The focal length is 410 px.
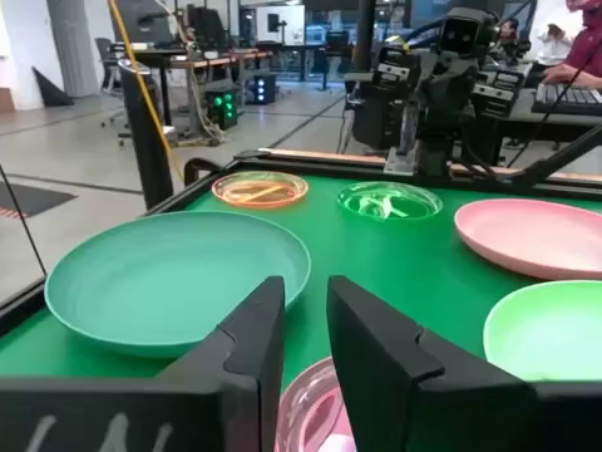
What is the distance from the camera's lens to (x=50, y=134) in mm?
4592

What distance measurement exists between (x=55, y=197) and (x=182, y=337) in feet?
10.37

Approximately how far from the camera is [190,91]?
14.472 feet

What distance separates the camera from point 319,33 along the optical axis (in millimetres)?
5303

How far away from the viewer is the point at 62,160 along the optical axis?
12.283 feet

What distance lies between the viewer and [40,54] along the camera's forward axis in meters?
5.33

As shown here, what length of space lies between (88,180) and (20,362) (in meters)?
3.36

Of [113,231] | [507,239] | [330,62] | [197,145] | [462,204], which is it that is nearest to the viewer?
[113,231]

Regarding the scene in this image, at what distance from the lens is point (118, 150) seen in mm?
4037

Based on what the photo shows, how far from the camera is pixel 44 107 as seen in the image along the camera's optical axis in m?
5.62

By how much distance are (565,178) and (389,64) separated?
0.40m

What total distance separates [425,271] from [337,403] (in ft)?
0.72

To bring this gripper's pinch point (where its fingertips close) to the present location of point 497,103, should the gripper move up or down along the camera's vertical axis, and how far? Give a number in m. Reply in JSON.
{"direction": "up", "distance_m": 0.175}

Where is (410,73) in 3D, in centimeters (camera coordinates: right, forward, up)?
(14.5, 55.5, 20.3)

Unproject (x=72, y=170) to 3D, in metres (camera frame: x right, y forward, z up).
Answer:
(-2.056, 3.480, 0.502)

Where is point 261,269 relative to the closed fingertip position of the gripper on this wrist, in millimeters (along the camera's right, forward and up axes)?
(-44, 318, -26)

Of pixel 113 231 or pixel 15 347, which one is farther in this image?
pixel 113 231

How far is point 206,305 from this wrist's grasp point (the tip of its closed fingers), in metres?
0.28

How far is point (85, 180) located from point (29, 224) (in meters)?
0.82

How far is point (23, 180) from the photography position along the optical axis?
3242 millimetres

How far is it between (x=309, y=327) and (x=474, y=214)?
12.24 inches

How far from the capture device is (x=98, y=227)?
250.1 cm

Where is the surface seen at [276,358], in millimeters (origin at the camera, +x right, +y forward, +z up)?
(-5, 77, -25)

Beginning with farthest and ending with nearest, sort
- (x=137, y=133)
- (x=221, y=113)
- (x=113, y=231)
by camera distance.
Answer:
(x=221, y=113) > (x=137, y=133) > (x=113, y=231)

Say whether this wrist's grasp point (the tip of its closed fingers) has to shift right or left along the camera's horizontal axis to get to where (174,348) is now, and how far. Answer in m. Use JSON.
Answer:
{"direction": "left", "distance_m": 0.093}

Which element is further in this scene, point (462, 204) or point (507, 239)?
point (462, 204)

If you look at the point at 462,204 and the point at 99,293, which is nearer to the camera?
the point at 99,293
